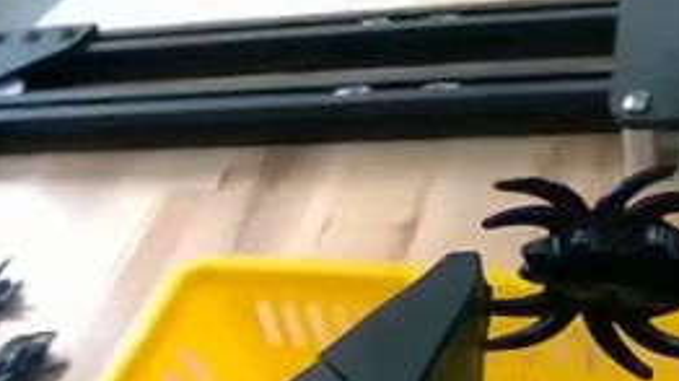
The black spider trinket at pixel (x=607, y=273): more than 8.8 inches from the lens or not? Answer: no
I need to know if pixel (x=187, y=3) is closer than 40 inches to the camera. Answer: yes
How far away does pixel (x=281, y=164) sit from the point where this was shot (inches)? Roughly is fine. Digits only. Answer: 14
